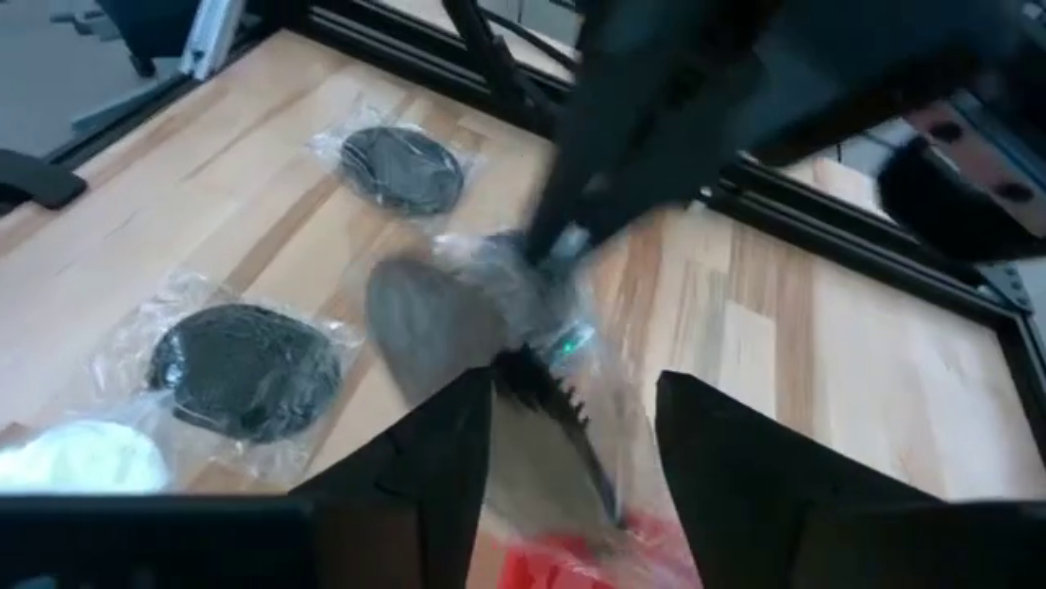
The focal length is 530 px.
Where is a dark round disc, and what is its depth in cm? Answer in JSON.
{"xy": [249, 367], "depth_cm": 28.7}
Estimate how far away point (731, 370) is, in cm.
38.1
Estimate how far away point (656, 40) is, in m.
0.089
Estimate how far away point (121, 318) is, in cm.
29.1
